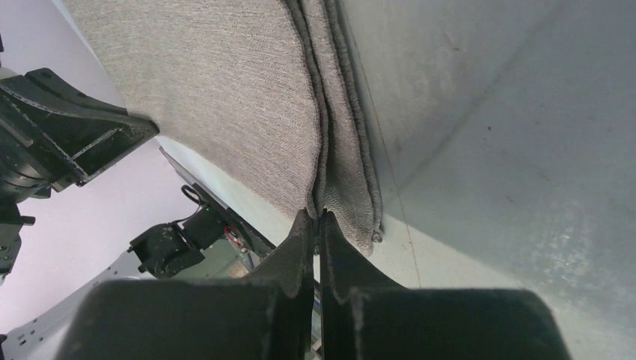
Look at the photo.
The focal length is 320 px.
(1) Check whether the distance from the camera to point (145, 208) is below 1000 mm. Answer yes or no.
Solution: Yes
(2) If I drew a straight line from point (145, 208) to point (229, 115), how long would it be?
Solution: 762 mm
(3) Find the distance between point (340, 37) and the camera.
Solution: 85 mm
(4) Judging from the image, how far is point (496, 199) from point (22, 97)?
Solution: 347 mm
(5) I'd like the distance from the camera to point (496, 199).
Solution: 83 mm
